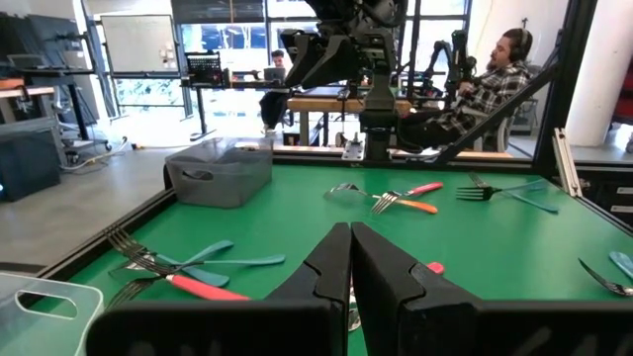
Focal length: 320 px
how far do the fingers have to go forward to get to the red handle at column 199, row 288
~18.2 cm

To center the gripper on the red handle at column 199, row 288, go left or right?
left

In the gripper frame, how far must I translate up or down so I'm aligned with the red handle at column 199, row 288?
down: 16.7 cm

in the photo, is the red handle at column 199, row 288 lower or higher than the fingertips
lower

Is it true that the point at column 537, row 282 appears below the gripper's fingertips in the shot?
yes

